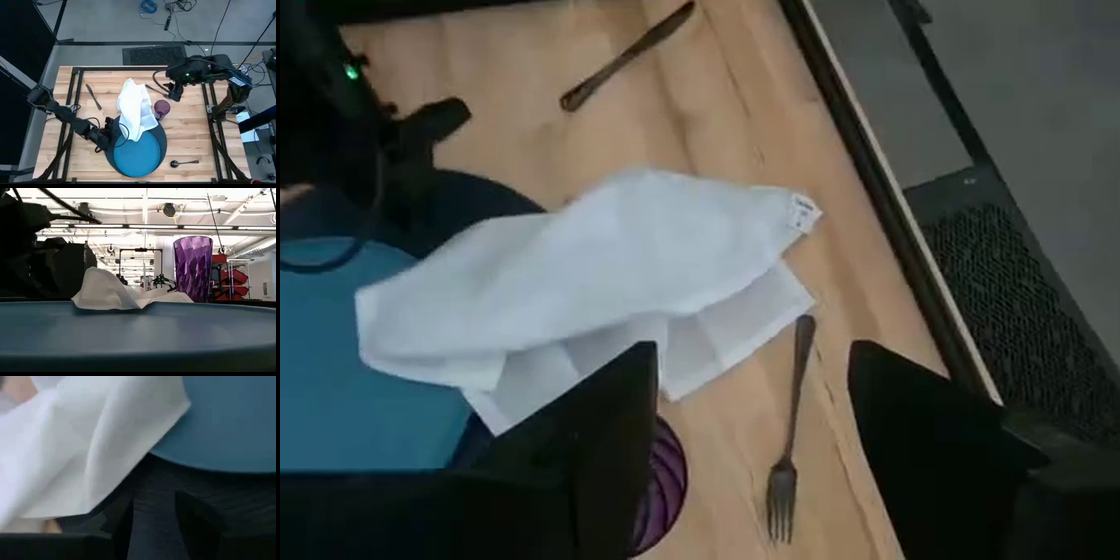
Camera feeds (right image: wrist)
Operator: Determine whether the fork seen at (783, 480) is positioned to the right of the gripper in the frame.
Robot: yep
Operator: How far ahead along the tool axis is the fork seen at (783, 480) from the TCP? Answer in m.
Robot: ~0.280 m
